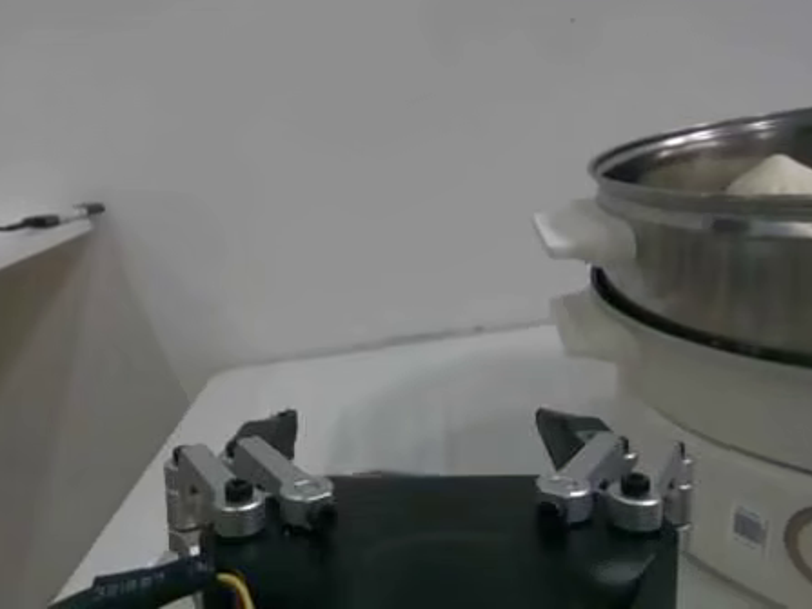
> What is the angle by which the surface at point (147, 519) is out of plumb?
~90 degrees
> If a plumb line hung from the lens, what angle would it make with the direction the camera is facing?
~69 degrees
